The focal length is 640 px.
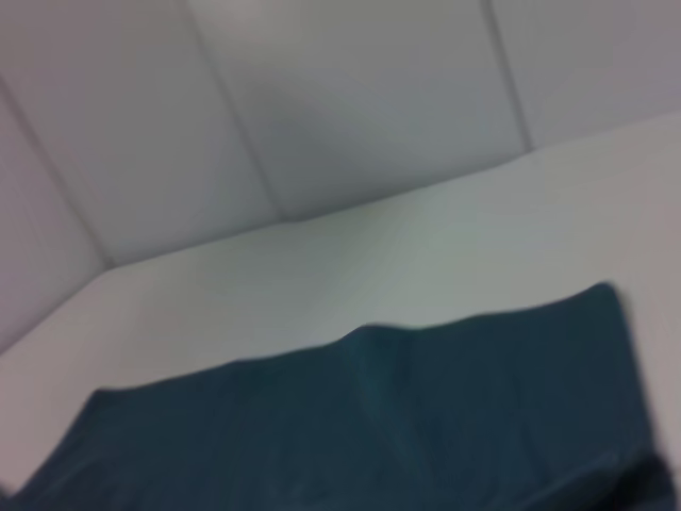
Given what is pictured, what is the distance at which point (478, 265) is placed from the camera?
63.6 cm

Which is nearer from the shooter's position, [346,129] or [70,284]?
[346,129]

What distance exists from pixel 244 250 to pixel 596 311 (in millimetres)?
602

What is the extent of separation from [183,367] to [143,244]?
511 millimetres

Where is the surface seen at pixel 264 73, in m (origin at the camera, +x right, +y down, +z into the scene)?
(-0.116, -0.261, 0.915)

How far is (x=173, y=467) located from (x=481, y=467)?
25.7cm

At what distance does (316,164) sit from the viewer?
96.3 centimetres

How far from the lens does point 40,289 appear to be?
1073 millimetres

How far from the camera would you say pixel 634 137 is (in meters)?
0.793

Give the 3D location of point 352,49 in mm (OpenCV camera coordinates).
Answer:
(8, -279, 864)

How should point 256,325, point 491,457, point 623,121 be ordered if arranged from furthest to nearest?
point 623,121 > point 256,325 > point 491,457

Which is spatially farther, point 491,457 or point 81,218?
point 81,218

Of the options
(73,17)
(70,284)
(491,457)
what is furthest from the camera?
(70,284)

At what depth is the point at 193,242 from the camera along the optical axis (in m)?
1.100

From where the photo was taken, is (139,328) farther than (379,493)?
Yes

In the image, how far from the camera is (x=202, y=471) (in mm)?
499

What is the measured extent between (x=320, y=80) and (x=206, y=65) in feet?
0.562

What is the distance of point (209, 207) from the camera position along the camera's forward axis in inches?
41.62

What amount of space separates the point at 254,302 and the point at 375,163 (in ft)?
0.968

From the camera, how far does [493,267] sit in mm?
619

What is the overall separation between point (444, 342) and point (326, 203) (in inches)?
19.71

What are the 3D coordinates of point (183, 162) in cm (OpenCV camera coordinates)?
(-25.9, -15.3, 102.9)

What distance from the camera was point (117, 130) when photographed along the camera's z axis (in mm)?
1035
